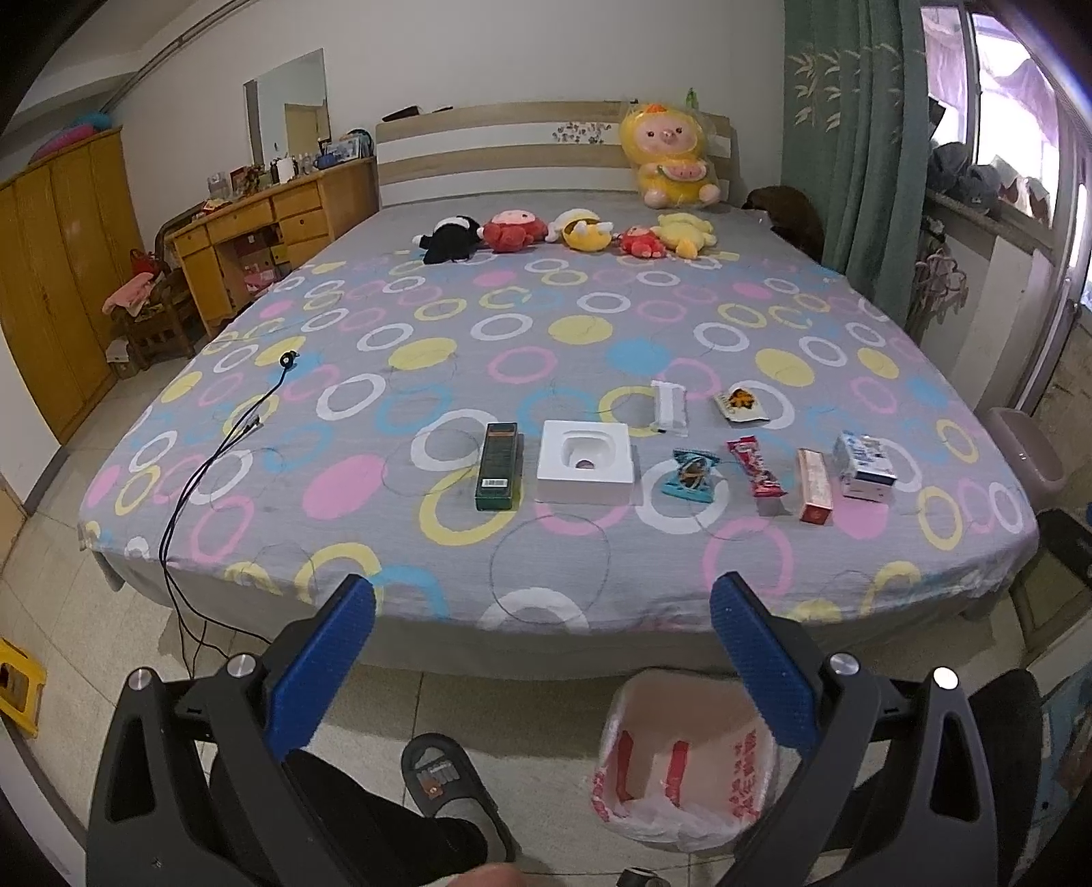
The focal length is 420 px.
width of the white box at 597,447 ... 9.5 cm
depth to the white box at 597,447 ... 45.4 cm
